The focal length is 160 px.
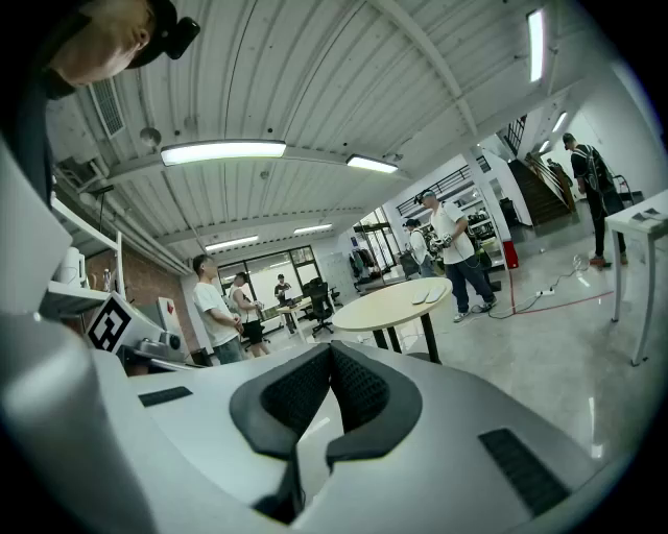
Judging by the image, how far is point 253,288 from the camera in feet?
15.750

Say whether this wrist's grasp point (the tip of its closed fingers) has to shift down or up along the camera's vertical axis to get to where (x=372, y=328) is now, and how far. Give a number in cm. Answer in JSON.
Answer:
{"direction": "down", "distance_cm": 31.0}

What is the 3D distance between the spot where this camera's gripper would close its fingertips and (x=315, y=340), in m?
3.237

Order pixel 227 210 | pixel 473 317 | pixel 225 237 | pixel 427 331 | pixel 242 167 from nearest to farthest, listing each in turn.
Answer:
pixel 427 331 → pixel 473 317 → pixel 242 167 → pixel 227 210 → pixel 225 237

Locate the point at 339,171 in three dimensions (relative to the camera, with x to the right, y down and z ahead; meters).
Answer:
(0.170, -1.799, 2.851)

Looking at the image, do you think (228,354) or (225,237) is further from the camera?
(225,237)

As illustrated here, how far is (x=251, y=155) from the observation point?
1377 millimetres

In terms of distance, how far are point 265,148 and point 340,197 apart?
2893 mm

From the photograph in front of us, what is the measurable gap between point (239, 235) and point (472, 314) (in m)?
5.044

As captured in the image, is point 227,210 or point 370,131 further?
point 227,210

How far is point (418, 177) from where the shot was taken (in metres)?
3.594

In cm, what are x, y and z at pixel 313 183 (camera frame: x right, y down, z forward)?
(-34.9, -160.1, 295.6)

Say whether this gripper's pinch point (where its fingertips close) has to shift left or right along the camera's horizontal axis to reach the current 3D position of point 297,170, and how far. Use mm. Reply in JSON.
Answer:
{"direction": "left", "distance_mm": 553}

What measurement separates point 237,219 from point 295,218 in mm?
1437

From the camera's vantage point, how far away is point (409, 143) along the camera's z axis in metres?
2.445

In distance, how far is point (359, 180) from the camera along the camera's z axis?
345.5 centimetres

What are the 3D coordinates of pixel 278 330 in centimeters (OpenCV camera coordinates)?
(-170.1, 216.7, 471.3)

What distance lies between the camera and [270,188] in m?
2.604

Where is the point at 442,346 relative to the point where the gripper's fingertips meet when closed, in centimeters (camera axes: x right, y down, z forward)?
(116.6, 82.6, 123.1)

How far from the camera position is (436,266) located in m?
3.397

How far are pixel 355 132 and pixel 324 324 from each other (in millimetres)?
3575

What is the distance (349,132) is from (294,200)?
1880 millimetres

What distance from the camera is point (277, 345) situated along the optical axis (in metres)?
3.316

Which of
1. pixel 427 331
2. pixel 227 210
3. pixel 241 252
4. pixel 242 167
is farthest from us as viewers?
pixel 241 252

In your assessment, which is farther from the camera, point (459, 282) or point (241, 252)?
point (241, 252)

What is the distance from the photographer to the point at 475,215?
8.395 feet

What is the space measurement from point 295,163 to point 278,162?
29.6cm
